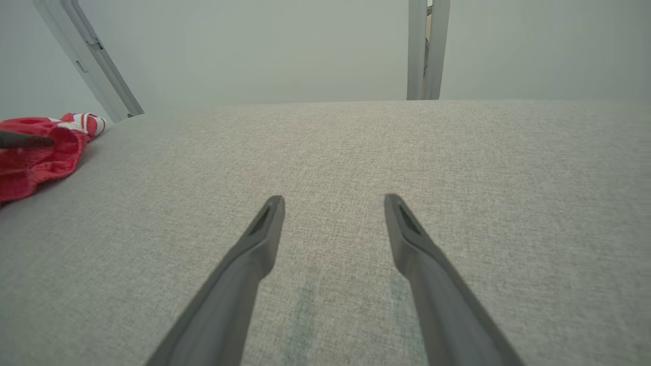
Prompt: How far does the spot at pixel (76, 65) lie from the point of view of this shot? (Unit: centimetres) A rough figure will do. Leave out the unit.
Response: 71

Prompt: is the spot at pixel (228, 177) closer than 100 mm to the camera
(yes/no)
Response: No.

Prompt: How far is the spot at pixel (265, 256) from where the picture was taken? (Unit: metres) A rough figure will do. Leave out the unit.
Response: 0.08

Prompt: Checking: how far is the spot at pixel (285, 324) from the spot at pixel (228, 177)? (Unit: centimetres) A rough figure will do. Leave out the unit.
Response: 15

